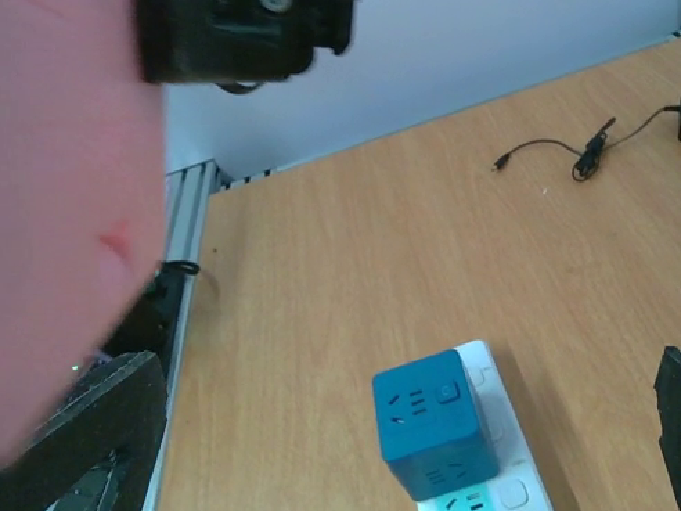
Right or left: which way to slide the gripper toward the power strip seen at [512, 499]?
Right

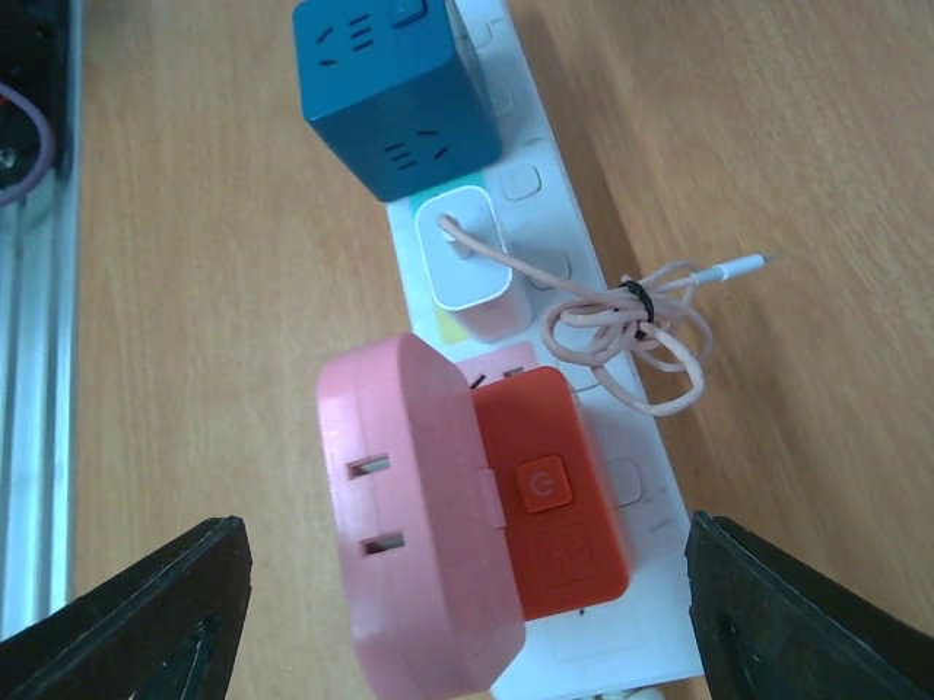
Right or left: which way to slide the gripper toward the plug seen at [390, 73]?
Left

